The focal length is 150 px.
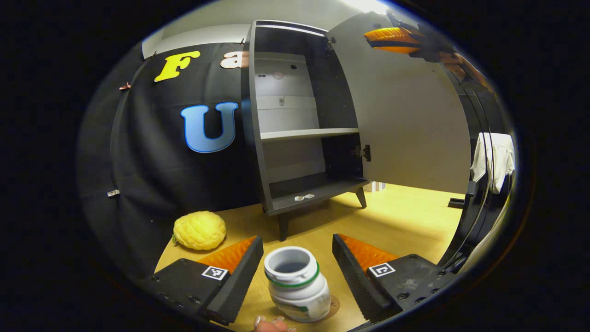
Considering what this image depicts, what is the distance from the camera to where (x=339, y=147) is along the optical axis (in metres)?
0.602

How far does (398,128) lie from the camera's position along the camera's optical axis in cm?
32.8

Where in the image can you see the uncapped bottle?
[297, 290]

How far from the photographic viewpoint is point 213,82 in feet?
2.066

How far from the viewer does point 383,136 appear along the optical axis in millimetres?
387

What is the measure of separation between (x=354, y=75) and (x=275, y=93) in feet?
1.239

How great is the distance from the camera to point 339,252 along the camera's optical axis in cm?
11.0

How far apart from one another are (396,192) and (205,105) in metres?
1.122

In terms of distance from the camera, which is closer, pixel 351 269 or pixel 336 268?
pixel 351 269

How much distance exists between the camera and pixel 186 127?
23.03 inches

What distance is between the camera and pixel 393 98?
1.014 feet

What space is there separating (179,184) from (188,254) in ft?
1.479

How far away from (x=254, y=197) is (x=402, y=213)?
0.716 m

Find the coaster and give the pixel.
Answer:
[332,304]

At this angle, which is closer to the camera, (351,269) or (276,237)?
(351,269)

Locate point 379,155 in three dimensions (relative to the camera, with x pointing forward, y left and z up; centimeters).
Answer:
(41.8, -27.6, 4.6)

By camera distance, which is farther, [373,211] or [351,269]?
[373,211]

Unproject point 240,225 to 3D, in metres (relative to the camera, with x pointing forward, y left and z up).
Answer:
(0.519, 0.213, -0.259)

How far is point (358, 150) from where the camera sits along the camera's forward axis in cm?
50.6
